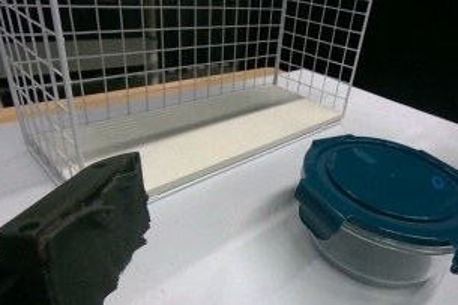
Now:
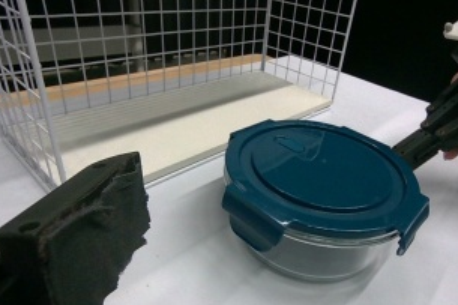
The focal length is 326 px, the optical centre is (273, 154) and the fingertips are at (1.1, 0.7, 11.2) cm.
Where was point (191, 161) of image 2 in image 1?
[205, 172]
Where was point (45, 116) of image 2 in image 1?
[72, 127]
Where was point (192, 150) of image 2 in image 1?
[206, 162]
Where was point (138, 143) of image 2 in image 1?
[155, 154]
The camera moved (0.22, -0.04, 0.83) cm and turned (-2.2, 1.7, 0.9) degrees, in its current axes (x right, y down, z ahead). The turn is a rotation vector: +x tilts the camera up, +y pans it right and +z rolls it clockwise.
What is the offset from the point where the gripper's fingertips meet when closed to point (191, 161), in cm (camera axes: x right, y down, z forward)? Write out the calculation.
Match in image 1: (205, 172)
Lens distortion: small
Corrected for the turn = (205, 172) rotated by (2.2, -1.7, -0.9) degrees = (195, 161)
Disparity in x = 195 - 191 = 4 px, too small to triangulate
Estimated depth ≈ 32.9 cm
Right of the camera = (x - centre x) * depth / focal length = (191 - 273) * 32.9 / 326 = -8.3 cm
Down from the camera = (y - centre y) * depth / focal length = (161 - 154) * 32.9 / 326 = 0.7 cm
From the fingertips = (right, down, depth) - fingertips = (-8.3, 0.7, 32.9) - (1.1, 0.7, 11.2) = (-9.4, 0.0, 21.7) cm
Between the fingers? no
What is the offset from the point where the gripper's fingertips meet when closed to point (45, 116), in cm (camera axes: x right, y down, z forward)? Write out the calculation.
Match in image 1: (72, 127)
Lens distortion: small
Corrected for the turn = (72, 127) rotated by (2.2, -1.7, -0.9) degrees = (57, 117)
Disparity in x = 57 - 45 = 12 px
Pixels from centre = 57 - 273 = -216 px
Depth = (focal length * move right - pixels from centre * move ahead) / disparity = (326 * 0.22 - (-216) * 0.83) / 12 = (71.72 - (-179.28)) / 12 = 251 / 12 = 20.9 cm
Right of the camera = (x - centre x) * depth / focal length = (45 - 273) * 20.9 / 326 = -14.6 cm
Down from the camera = (y - centre y) * depth / focal length = (116 - 154) * 20.9 / 326 = -2.4 cm
From the fingertips = (right, down, depth) - fingertips = (-14.6, -2.4, 20.9) - (1.1, 0.7, 11.2) = (-15.7, -3.1, 9.7) cm
Between the fingers? no
